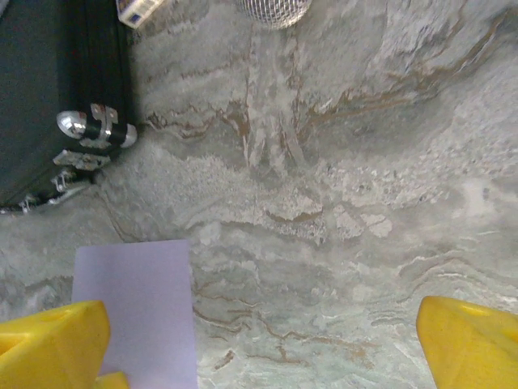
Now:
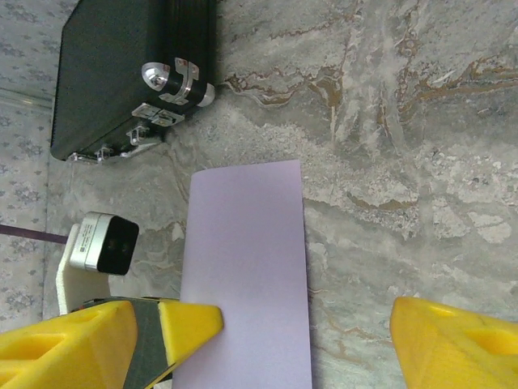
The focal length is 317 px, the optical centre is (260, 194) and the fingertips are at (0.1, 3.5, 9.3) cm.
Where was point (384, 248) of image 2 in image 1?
[302, 256]
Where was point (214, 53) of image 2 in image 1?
[131, 94]
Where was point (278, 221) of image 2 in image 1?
[210, 247]
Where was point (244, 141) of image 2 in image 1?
[171, 175]
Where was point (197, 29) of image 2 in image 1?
[111, 74]
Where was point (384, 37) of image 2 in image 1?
[276, 73]
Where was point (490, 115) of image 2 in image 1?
[363, 133]
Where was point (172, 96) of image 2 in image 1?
[93, 141]
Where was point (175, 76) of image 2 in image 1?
[92, 122]
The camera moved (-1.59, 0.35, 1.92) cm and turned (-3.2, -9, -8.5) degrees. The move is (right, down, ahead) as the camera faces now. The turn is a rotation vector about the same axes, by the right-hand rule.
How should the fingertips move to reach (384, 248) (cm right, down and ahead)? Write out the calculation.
Match in image 1: (302, 256)
Lens distortion: small
Without the rotation = (302, 256) rotated by (3.2, 9, 8.5) degrees = (345, 249)
Parallax in x = 345 - 384 = -39 px
Pixels from centre = 345 - 260 = 85 px
Depth = (focal length * move right - pixels from centre * move ahead) / parallax = (317 * (-1.59) - 85 * 1.92) / (-39) = (-504.03 - 163.2) / (-39) = -667.23 / (-39) = 17.1 cm
Right of the camera = (x - centre x) * depth / focal length = (384 - 260) * 17.1 / 317 = 6.7 cm
Down from the camera = (y - centre y) * depth / focal length = (248 - 194) * 17.1 / 317 = 2.9 cm
Offset = (right, down, depth) - fingertips = (6.7, 2.9, 17.1) - (0.1, 3.5, 9.3) = (6.6, -0.6, 7.8) cm
If I closed now, would that point be between the fingertips? no
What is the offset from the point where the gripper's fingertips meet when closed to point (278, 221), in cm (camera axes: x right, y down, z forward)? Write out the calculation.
Match in image 1: (210, 247)
Lens distortion: small
Without the rotation = (210, 247) rotated by (3.2, 9, 8.5) degrees = (254, 224)
Parallax in x = 254 - 278 = -24 px
Pixels from centre = 254 - 260 = -6 px
Depth = (focal length * move right - pixels from centre * move ahead) / parallax = (317 * (-1.59) - (-6) * 1.92) / (-24) = (-504.03 - (-11.52)) / (-24) = -492.51 / (-24) = 20.5 cm
Right of the camera = (x - centre x) * depth / focal length = (278 - 260) * 20.5 / 317 = 1.2 cm
Down from the camera = (y - centre y) * depth / focal length = (221 - 194) * 20.5 / 317 = 1.7 cm
Offset = (right, down, depth) - fingertips = (1.2, 1.7, 20.5) - (0.1, 3.5, 9.3) = (1.1, -1.8, 11.2) cm
If I closed now, would that point be between the fingertips? no
